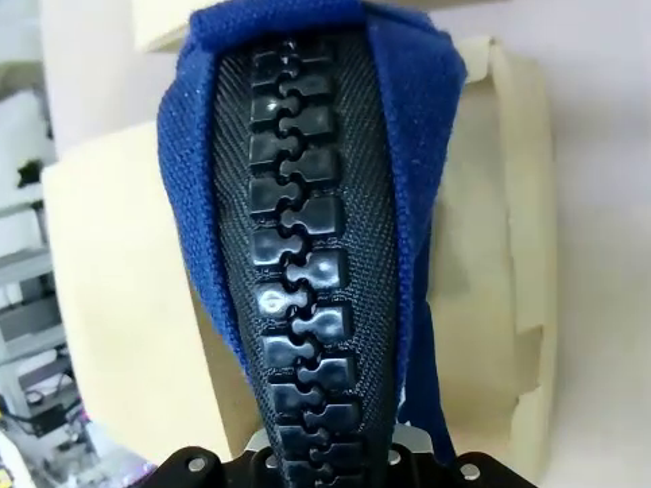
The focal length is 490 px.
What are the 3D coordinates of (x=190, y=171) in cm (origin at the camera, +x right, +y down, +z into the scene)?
(-2.1, -1.2, 7.5)

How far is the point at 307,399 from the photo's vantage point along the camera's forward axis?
0.251 feet

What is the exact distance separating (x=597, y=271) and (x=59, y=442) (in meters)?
2.155

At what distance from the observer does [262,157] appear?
7.0cm

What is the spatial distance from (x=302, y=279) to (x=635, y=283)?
21.4cm

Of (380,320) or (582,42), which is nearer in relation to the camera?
(380,320)

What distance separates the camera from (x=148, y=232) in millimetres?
282

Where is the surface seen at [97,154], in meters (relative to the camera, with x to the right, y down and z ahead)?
(-0.149, -0.061, 0.297)

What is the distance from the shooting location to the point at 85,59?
429mm

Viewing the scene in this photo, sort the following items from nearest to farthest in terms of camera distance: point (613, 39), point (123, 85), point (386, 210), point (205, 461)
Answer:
point (386, 210) < point (205, 461) < point (613, 39) < point (123, 85)

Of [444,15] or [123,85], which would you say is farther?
[123,85]

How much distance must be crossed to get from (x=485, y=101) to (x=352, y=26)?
106 millimetres

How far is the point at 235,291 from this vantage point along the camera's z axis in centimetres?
7.5

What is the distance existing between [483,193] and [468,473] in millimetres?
109

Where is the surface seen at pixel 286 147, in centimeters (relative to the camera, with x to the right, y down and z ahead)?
(-0.6, -1.4, 6.9)

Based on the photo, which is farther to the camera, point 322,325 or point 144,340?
point 144,340

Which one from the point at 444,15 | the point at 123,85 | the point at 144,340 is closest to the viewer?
the point at 444,15

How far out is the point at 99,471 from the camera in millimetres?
1766

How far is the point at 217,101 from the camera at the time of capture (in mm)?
73

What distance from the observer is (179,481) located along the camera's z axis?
10.2 cm

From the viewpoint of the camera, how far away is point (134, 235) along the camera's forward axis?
0.292 meters

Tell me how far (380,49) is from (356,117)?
13mm
